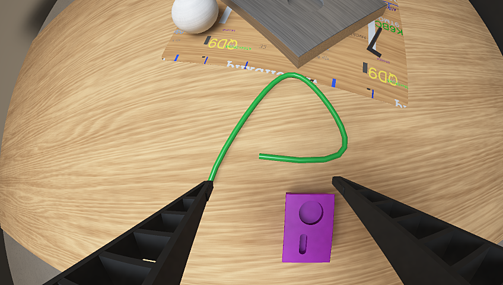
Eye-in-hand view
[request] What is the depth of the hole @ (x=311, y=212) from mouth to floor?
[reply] 0.3 inches
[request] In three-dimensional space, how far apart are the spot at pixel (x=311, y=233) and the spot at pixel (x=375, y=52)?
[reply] 9.0 inches
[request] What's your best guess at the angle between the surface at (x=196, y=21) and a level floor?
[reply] 78°
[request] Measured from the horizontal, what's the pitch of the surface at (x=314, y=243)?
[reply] 0°
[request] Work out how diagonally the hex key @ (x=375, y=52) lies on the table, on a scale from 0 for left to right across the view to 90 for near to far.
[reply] 53°
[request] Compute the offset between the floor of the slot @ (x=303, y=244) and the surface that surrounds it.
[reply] 0.3 inches
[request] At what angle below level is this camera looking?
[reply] 75°
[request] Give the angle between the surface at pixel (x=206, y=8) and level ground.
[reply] 64°
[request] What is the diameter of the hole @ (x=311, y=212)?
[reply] 0.8 inches
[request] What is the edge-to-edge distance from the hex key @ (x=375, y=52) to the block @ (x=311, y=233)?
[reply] 7.3 inches
